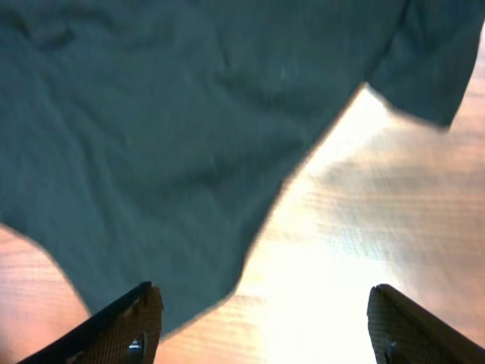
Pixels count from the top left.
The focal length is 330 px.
To line the tool tip up with the black fabric at (139, 110), do you move up or down in the image?
up

Along the approach vector, what's the offset from the TCP to the black fabric at (139, 110), in inches? Number only.
6.9

What's the sideways correction so the jaws line up with the black fabric at (139, 110), in inches?
left 3.7

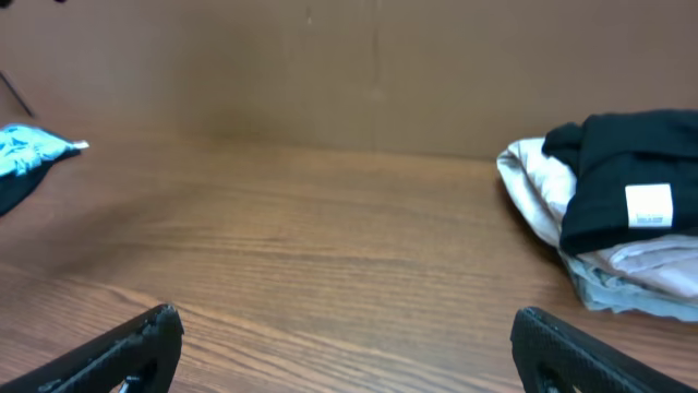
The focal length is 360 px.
Along the approach vector, what's the offset from the TCP to the black fabric at (624, 151), in inches? Number only.
9.5

What's the sideways correction so the jaws line up with the small white label at (648, 197), in inches?
right 9.2

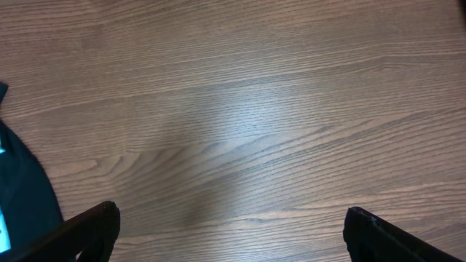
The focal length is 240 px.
Along the approach vector, what's the offset from the TCP to the black fabric at (30, 207), in inches? Number only.
7.4

What's the sideways correction so the jaws line up with the black fabric at (30, 207), in inches?
left 11.8

